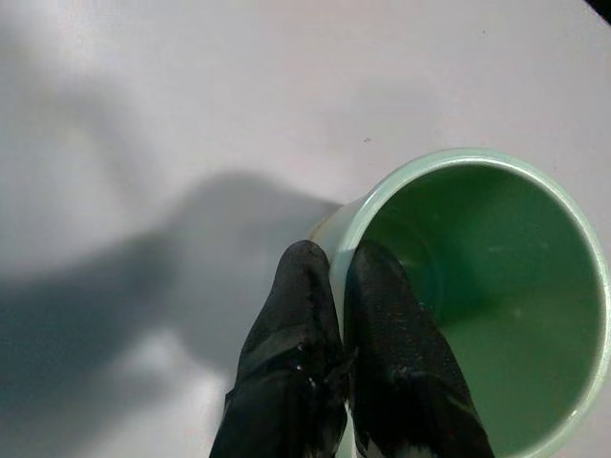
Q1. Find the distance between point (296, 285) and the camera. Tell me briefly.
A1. The camera depth at point (296, 285) is 7.3 cm.

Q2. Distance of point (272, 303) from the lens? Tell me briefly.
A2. Point (272, 303) lies at roughly 7.1 cm from the camera.

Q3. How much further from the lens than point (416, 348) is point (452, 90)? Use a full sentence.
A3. The depth offset of point (452, 90) relative to point (416, 348) is 16.0 cm.

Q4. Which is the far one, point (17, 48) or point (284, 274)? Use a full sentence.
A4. Seen from the camera, of point (17, 48) and point (284, 274) the further one is point (17, 48).

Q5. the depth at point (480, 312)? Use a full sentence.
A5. In this image, the depth of point (480, 312) is roughly 15.0 cm.

